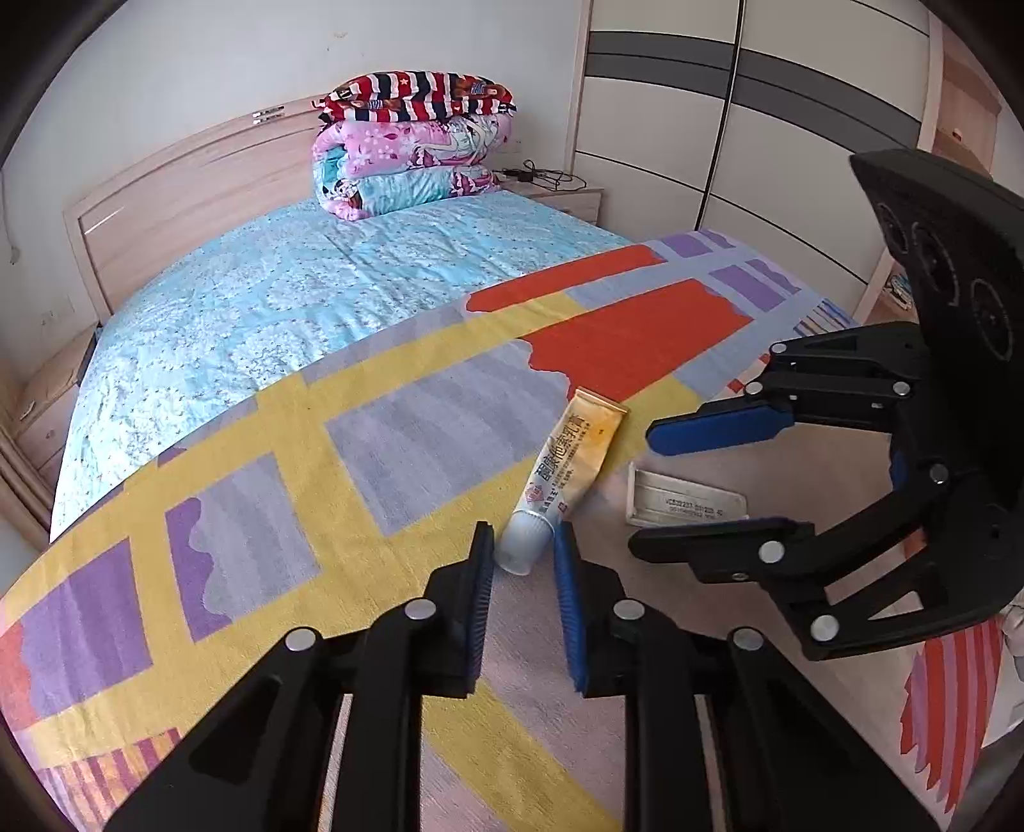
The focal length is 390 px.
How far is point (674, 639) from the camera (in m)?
0.066
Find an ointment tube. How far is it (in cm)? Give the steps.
Position in the image: (564, 477)
Edge pixels: (531, 472), (582, 497)
Span in the image = √((582 - 531)² + (497 - 472)²) = 57 px
Real span ≈ 2.0 cm
Depth = focal length × real span / span in the image = 390 × 2.0 / 57 = 13.7 cm
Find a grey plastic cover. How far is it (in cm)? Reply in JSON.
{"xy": [688, 503], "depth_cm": 14.6}
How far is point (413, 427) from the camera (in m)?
0.156
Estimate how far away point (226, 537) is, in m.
0.114
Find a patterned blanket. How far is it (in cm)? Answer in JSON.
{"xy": [256, 512], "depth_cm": 12.3}
